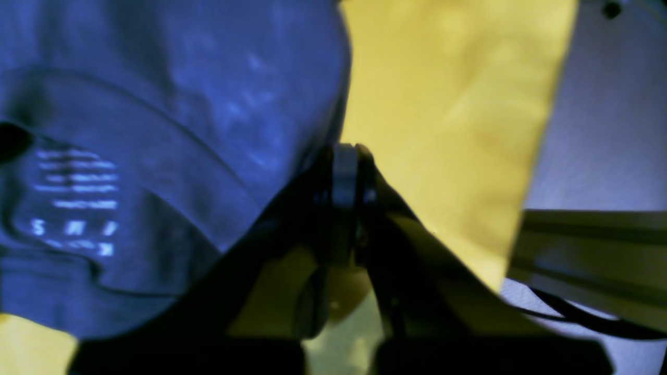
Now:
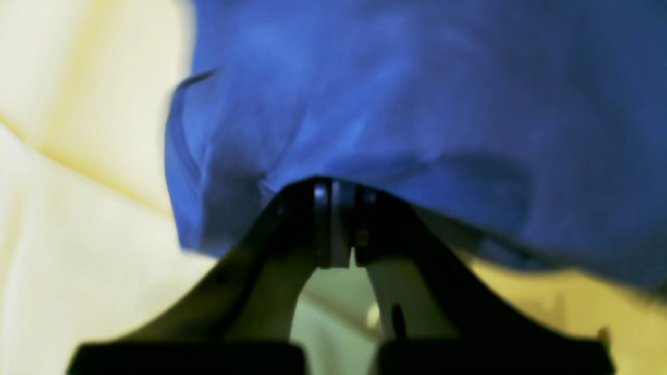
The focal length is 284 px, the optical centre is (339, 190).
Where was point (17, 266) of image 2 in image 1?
out of view
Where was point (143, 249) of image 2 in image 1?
out of view
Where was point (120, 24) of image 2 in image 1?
out of view
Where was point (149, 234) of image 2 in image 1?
out of view
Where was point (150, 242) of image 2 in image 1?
out of view
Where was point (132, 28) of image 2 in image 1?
out of view
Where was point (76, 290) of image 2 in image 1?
out of view
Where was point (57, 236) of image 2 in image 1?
out of view
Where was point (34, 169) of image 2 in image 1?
out of view
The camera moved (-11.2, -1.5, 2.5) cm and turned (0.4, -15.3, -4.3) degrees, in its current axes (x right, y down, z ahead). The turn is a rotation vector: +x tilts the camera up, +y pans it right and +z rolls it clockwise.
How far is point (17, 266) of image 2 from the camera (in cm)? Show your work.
Same point in image 1: out of view, so can't triangulate
Estimated depth ≈ 12.9 cm
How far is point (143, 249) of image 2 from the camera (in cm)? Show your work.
Same point in image 1: out of view, so can't triangulate
Estimated depth ≈ 12.2 cm
